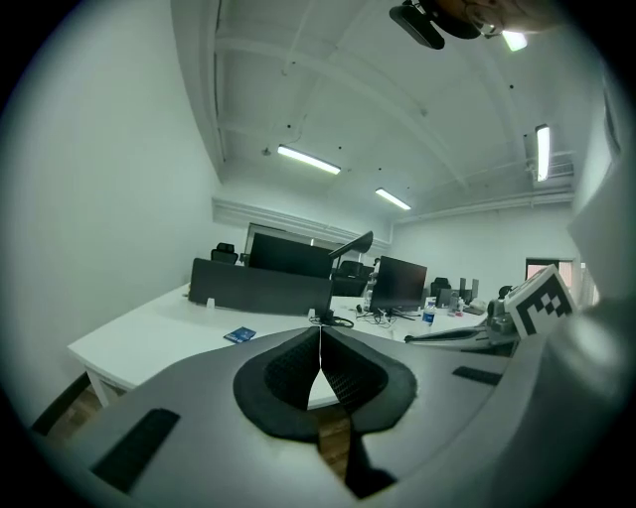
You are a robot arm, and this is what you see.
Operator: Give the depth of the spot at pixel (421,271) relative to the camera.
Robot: 113 cm
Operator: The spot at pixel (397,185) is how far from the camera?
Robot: 340 cm
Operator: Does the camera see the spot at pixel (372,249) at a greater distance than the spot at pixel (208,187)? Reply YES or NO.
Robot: YES
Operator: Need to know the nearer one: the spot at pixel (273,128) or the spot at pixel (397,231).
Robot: The spot at pixel (273,128)
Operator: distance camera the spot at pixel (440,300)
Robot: 152 cm
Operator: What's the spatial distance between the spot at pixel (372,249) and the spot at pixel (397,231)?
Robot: 101 cm
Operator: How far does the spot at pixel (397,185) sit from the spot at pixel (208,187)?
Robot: 430 cm
